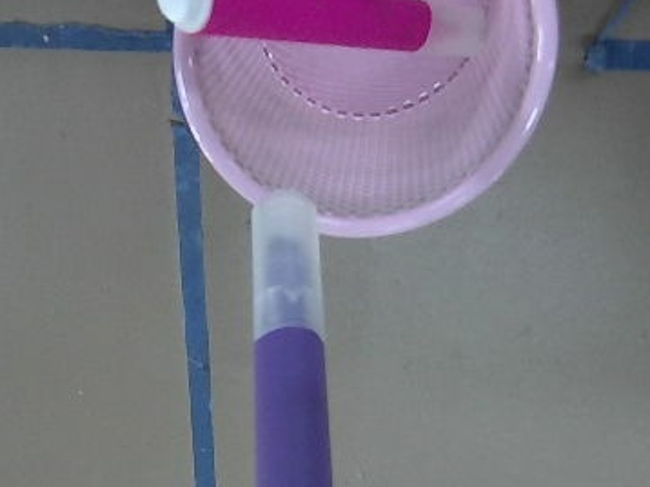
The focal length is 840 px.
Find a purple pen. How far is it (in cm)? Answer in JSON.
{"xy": [287, 426], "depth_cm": 16.6}
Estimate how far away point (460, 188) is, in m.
0.231
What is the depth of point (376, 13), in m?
0.210
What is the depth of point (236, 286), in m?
0.332
